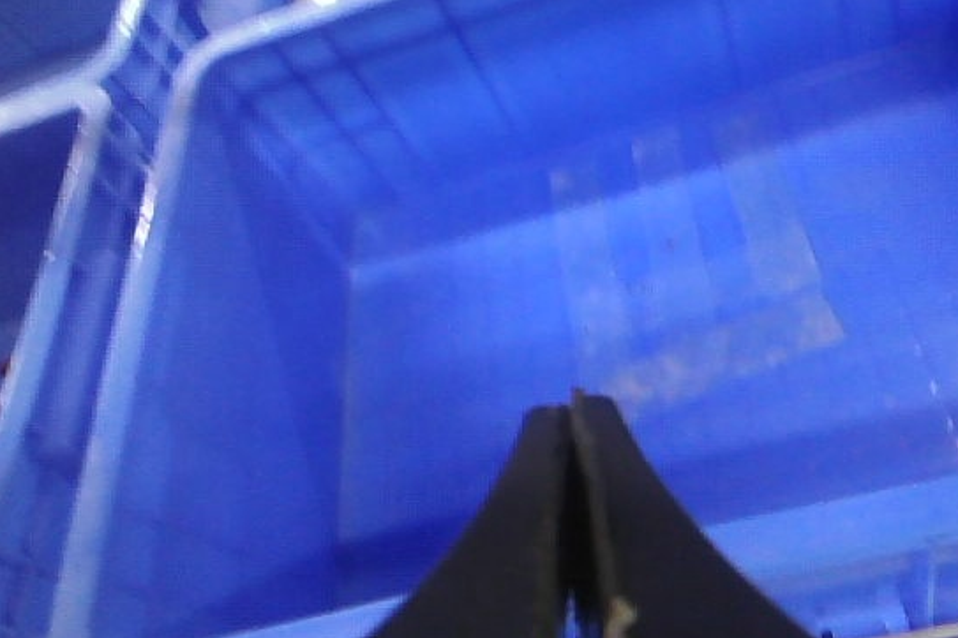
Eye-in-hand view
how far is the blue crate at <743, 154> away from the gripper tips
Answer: 0.419 m.
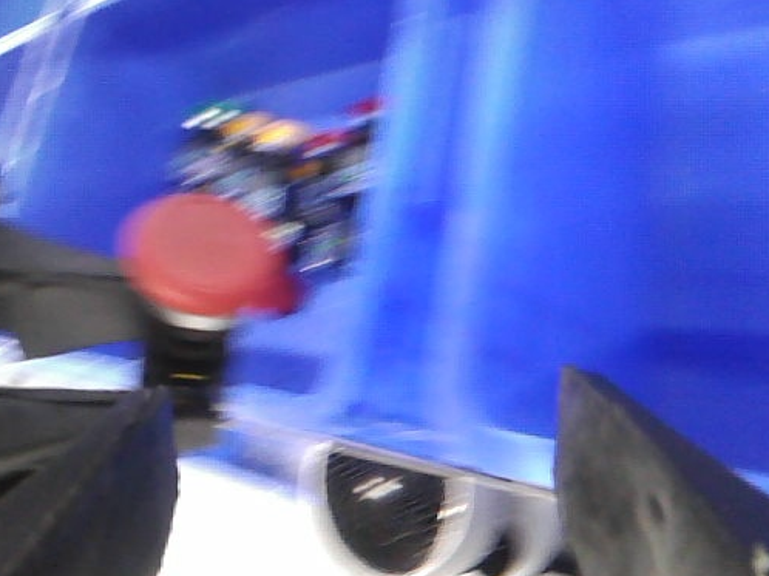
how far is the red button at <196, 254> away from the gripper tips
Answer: 0.081 m.
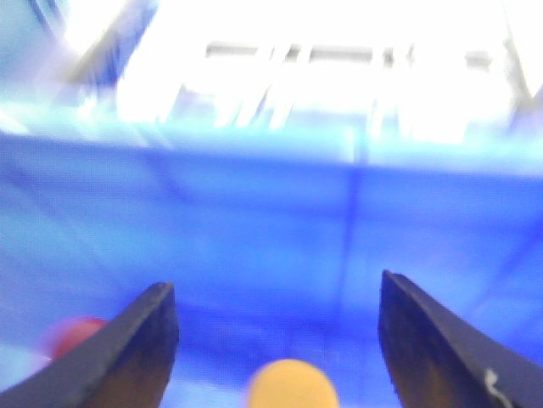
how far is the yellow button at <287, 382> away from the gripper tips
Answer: 0.086 m.
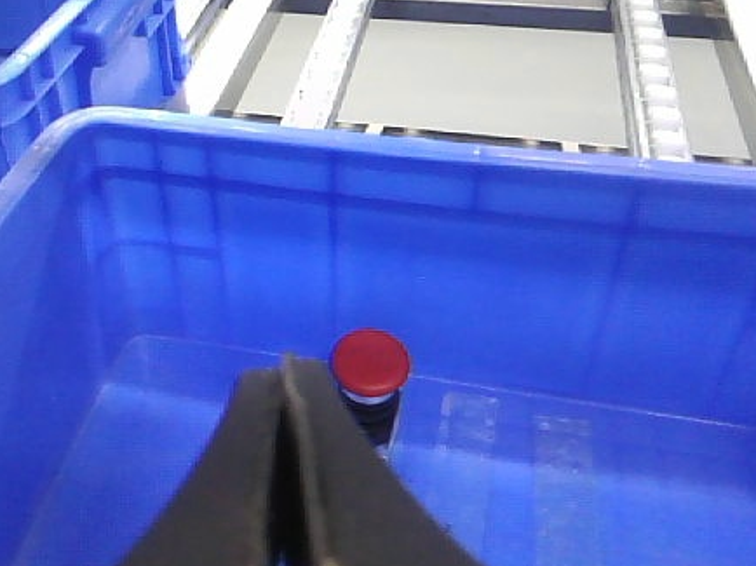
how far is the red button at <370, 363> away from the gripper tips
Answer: 0.312 m.
